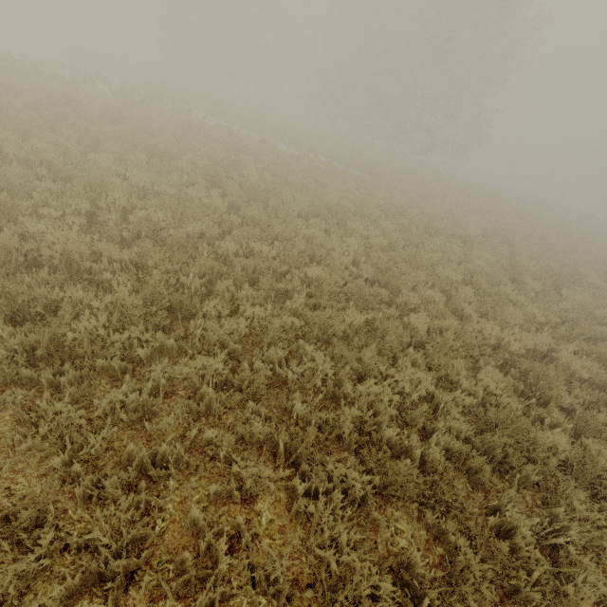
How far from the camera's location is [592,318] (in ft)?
30.6

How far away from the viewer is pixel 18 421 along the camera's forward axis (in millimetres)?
3094

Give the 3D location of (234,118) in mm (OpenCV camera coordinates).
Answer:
(-5367, -14472, 23688)

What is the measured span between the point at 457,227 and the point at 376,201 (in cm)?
356

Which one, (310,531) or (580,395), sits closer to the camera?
(310,531)

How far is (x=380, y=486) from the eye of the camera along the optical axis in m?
3.33

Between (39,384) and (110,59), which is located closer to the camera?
(39,384)

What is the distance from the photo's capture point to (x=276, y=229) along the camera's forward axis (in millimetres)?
7887

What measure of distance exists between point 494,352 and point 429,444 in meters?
3.60

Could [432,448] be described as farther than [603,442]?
No

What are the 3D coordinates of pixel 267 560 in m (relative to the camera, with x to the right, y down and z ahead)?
(-0.31, 2.23, 2.64)

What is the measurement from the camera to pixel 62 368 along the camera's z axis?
3543 millimetres

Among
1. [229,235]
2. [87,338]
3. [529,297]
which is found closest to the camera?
[87,338]

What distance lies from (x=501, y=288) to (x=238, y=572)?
9739 mm

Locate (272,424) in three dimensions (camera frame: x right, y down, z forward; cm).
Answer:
(-37, 147, 369)

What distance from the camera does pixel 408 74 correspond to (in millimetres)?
31922

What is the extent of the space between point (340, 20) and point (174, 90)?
18234 millimetres

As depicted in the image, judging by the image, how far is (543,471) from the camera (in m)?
4.23

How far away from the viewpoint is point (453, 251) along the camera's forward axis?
10719 millimetres

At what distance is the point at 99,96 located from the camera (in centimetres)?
1633

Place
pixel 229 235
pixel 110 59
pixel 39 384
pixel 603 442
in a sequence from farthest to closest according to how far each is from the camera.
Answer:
pixel 110 59 > pixel 229 235 > pixel 603 442 > pixel 39 384
